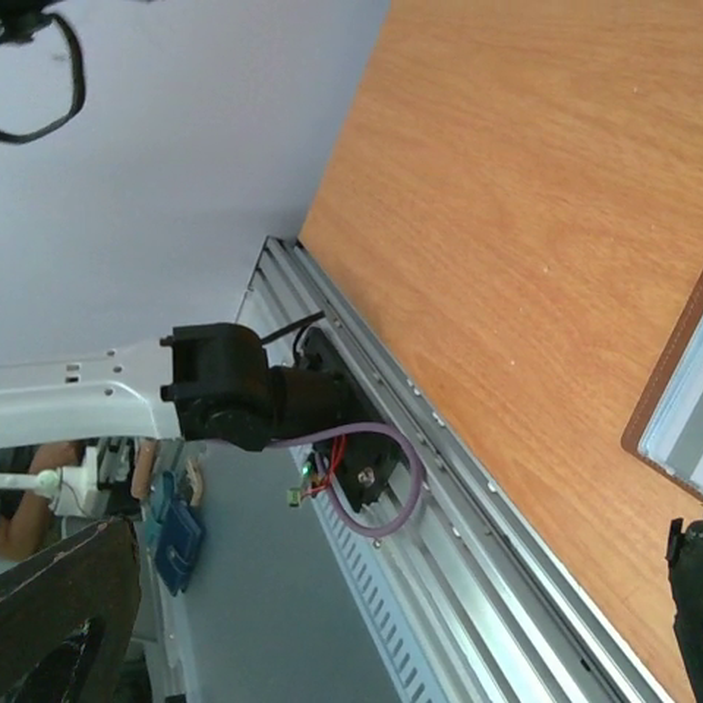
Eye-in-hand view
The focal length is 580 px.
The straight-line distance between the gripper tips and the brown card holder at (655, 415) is 211 mm.
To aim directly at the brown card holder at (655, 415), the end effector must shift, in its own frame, down.
